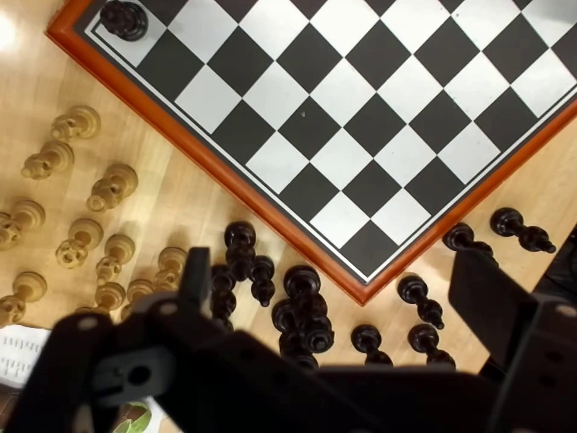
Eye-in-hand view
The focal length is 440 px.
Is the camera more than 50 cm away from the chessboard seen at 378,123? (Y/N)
N
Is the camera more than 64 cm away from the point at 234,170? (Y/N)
N
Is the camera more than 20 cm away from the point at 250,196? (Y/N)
Y
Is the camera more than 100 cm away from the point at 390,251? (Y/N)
N
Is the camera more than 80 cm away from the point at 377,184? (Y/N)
N
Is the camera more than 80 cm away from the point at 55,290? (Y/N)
N
